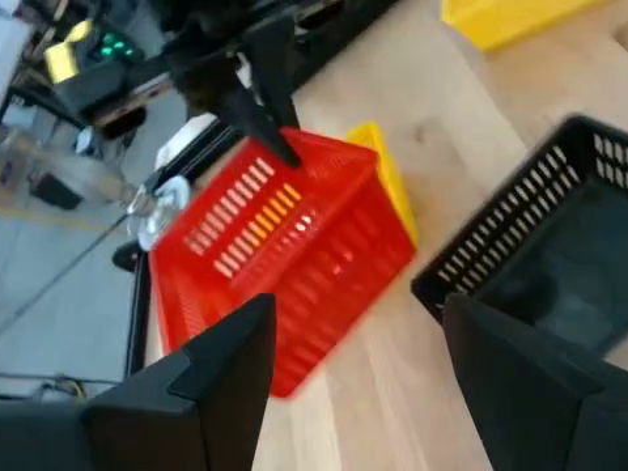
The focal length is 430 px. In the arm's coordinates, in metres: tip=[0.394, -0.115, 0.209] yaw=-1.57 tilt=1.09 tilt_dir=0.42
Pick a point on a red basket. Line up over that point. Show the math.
Red basket: at (245, 237)
Where the gripper would land: (571, 431)
Error right in the picture ≈ -0.138 m
Error up in the picture ≈ 0.118 m
Picture right, in the arm's axes = (cos(yaw), sin(yaw)) = (cos(-1.57), sin(-1.57)) = (0.001, -1.000)
Picture up, in the arm's axes = (-sin(yaw), cos(yaw)) = (1.000, 0.001)
Move = error right × picture right + error up × picture up = -0.138 × (0.001, -1.000) + 0.118 × (1.000, 0.001) = (0.118, 0.138) m
Target = tip + move = (0.394, -0.115) + (0.118, 0.138) = (0.512, 0.023) m
Length of the move = √(0.118² + 0.138²) = 0.182 m
Lined up to begin with (within 0.02 m)? 0.182 ≥ 0.02, so no
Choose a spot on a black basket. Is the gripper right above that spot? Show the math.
Black basket: at (611, 215)
Where the gripper would land: (571, 431)
Error right in the picture ≈ 0.064 m
Error up in the picture ≈ 0.124 m
Picture right, in the arm's axes = (cos(yaw), sin(yaw)) = (cos(-1.57), sin(-1.57)) = (0.001, -1.000)
Picture up, in the arm's axes = (-sin(yaw), cos(yaw)) = (1.000, 0.001)
Move = error right × picture right + error up × picture up = 0.064 × (0.001, -1.000) + 0.124 × (1.000, 0.001) = (0.124, -0.064) m
Target = tip + move = (0.394, -0.115) + (0.124, -0.064) = (0.518, -0.179) m
Length of the move = √(0.124² + (-0.064)²) = 0.140 m
Lined up (within 0.02 m)? 0.140 ≥ 0.02, so no
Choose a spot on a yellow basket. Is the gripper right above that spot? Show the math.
Yellow basket: at (492, 21)
Where the gripper would land: (571, 431)
Error right in the picture ≈ 0.044 m, after correcting for the viewing angle (in raw pixels, the point is left of the landing spot)
Error up in the picture ≈ 0.320 m
Picture right, in the arm's axes = (cos(yaw), sin(yaw)) = (cos(-1.57), sin(-1.57)) = (0.001, -1.000)
Picture up, in the arm's axes = (-sin(yaw), cos(yaw)) = (1.000, 0.001)
Move = error right × picture right + error up × picture up = 0.044 × (0.001, -1.000) + 0.320 × (1.000, 0.001) = (0.320, -0.044) m
Target = tip + move = (0.394, -0.115) + (0.320, -0.044) = (0.714, -0.159) m
Length of the move = √(0.320² + (-0.044)²) = 0.323 m
Lined up (within 0.02 m)? 0.323 ≥ 0.02, so no
